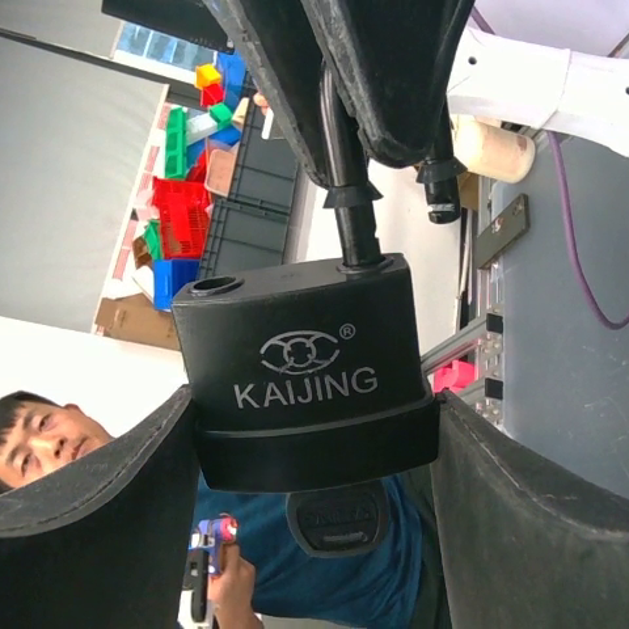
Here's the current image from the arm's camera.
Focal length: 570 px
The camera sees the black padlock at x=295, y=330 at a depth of 12.0 centimetres.
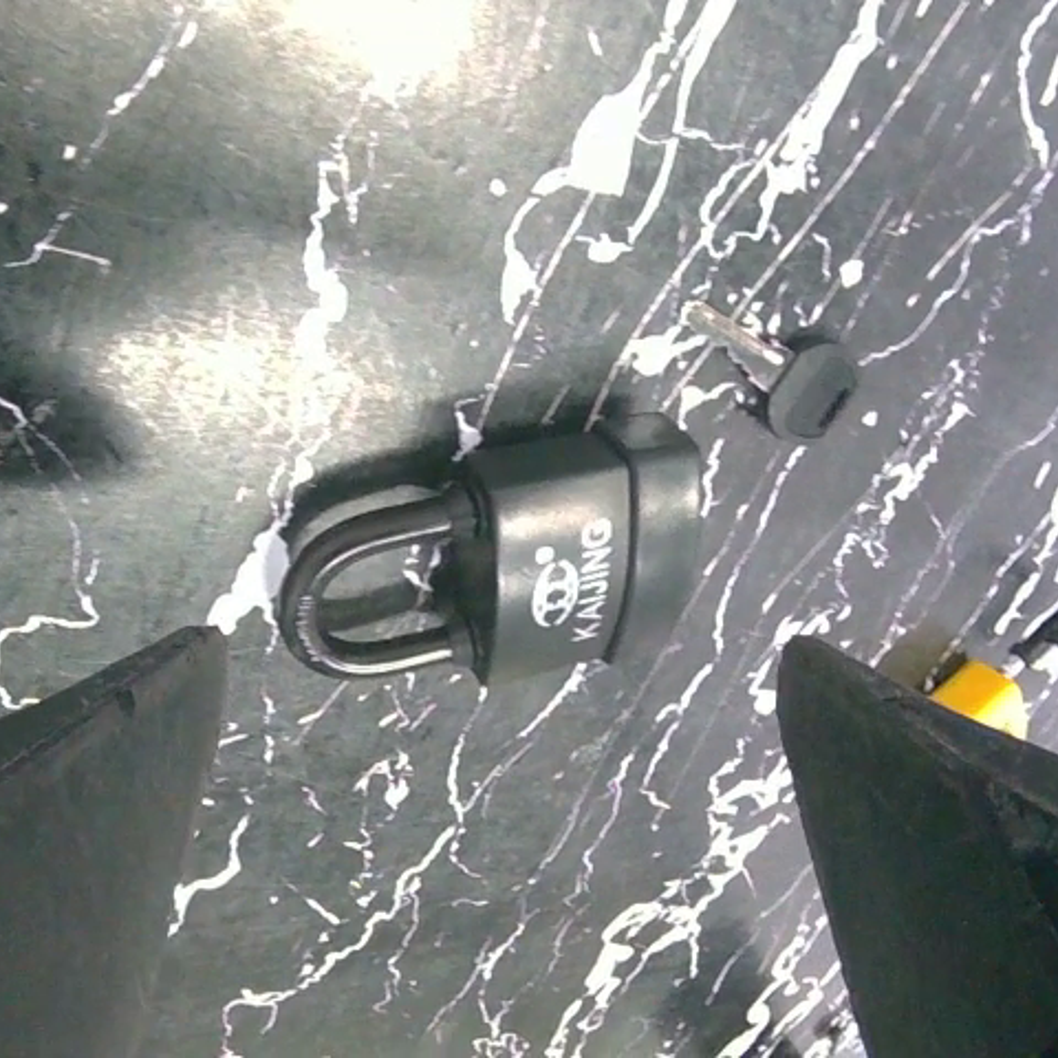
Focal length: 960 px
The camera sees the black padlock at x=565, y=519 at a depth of 19.0 centimetres.
